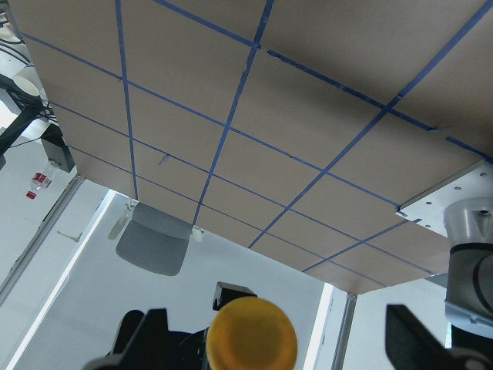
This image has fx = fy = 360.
> Which way should I jog the tool to line it up with the yellow cap at (250, 335), left or right?
left
> Tell me whether the jaws would still fall short of the yellow cap at (250, 335) once pushed 2 centimeters along their axis. Answer yes or no.
yes
> How far vertically does the yellow cap at (250, 335) sit from the gripper's forward line, in the gripper's own frame?
down 2.8 centimeters
